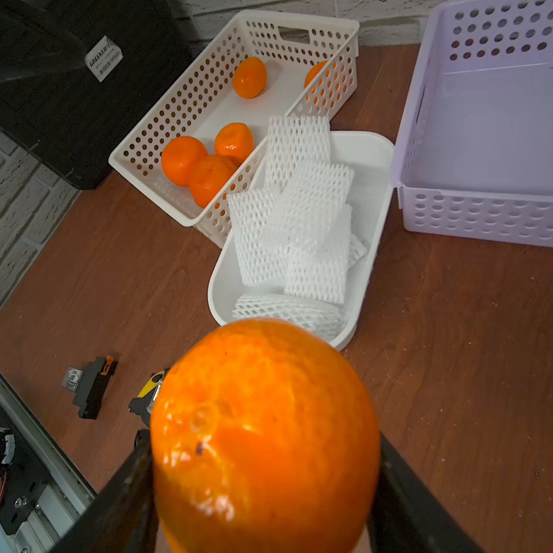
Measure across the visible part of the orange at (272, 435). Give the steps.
True size ≈ 5.6 cm
Opposite edges: (151, 435), (379, 435)
Apparent size = 379 - 151 = 228 px
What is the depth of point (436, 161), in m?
0.364
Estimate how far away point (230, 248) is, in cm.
35.4
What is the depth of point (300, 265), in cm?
32.7
